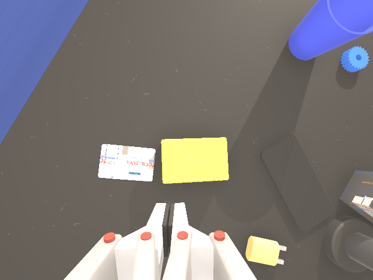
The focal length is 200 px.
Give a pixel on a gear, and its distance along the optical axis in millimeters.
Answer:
[354,59], 374 millimeters

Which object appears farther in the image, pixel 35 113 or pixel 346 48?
pixel 346 48

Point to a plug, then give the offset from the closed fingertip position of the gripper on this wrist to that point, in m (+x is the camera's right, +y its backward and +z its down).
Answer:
[264, 251], offset (0.134, -0.210, 0.135)

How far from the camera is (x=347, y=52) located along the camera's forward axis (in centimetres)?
37.9

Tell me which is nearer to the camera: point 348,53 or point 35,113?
point 35,113

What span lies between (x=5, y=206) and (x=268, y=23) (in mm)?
534

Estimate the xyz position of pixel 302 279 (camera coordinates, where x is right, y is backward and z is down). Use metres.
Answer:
(0.201, -0.350, 0.241)

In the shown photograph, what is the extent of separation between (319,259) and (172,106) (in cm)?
37.5

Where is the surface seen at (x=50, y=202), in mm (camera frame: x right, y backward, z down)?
(-210, -312, 97)

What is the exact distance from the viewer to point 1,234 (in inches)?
11.84

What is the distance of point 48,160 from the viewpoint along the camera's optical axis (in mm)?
315

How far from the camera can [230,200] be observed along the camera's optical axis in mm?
345

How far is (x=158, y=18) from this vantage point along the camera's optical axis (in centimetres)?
35.2

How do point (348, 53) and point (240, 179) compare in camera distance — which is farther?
point (348, 53)

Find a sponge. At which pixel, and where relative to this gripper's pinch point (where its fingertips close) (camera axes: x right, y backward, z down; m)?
(194,160), offset (0.021, -0.193, -0.013)

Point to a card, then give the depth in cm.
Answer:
(126,162), 32.8 cm

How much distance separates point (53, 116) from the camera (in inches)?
12.63

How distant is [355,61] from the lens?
37.4 centimetres

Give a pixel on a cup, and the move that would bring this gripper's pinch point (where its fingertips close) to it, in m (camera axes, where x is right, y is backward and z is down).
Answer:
[327,30], offset (0.212, -0.175, -0.201)

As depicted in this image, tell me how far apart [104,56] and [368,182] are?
49.0 centimetres

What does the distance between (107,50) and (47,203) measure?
26.2 centimetres

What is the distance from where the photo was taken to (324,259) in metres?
0.36
